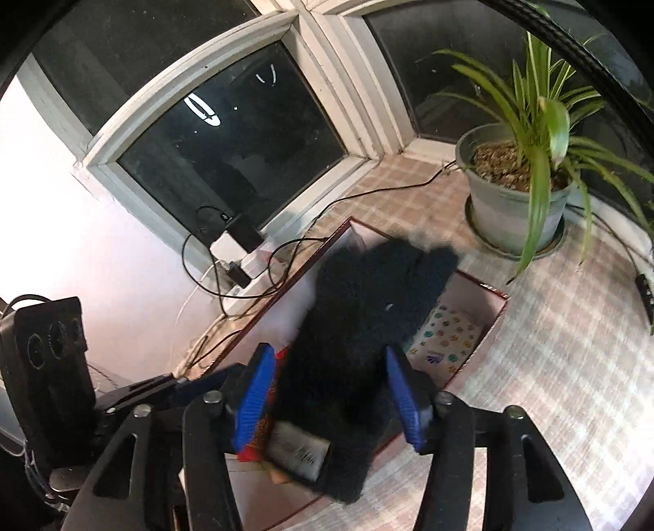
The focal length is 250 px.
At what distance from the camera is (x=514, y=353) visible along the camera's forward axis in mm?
207

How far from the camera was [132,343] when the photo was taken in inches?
14.22

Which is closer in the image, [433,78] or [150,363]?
[433,78]

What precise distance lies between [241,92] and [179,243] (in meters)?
0.285

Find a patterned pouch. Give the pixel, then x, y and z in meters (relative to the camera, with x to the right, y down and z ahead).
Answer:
(446, 339), at (0.109, 0.052, 0.211)

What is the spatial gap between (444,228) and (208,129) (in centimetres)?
41.4

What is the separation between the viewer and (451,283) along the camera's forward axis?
0.662 feet

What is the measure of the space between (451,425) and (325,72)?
51.7cm

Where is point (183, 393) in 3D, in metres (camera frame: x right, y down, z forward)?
(-0.094, 0.072, 0.132)

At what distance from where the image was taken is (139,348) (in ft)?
1.230

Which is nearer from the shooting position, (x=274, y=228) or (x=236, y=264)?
(x=236, y=264)

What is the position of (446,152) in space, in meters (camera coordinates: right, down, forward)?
(0.227, -0.249, 0.398)

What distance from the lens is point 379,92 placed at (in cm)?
36.8

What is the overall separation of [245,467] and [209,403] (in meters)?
0.249

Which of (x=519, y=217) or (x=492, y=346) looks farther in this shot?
(x=492, y=346)

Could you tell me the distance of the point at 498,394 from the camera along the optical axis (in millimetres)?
195

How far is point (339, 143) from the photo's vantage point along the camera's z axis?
495 millimetres

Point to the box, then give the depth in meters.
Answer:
(495, 323), 0.147 meters

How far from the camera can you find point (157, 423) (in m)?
0.062
